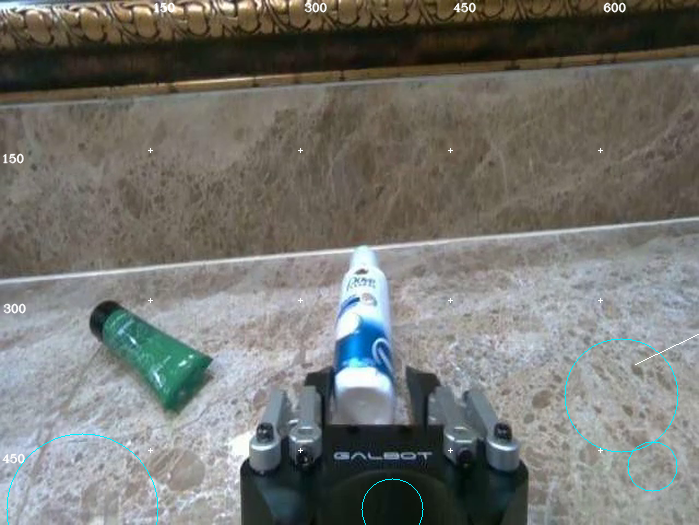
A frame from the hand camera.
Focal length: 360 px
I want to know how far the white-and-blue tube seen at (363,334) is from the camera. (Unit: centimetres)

The camera is 21.7 centimetres from the white-and-blue tube seen at (363,334).

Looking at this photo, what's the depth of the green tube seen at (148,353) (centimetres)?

Approximately 24.8 centimetres.

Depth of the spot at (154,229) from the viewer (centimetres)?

Maybe 34.8 centimetres.

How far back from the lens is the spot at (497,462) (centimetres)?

Looks like 12.5 centimetres.

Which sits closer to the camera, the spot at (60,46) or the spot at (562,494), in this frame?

The spot at (562,494) is nearer.

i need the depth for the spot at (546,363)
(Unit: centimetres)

25.1 centimetres or so.

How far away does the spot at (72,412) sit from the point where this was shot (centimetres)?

Looks like 23.7 centimetres.

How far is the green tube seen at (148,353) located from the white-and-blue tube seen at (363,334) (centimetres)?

I get 15.5 centimetres.

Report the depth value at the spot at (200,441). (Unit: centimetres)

Around 21.8 centimetres.

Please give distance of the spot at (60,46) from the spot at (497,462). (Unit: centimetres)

Straight line: 37.6 centimetres.

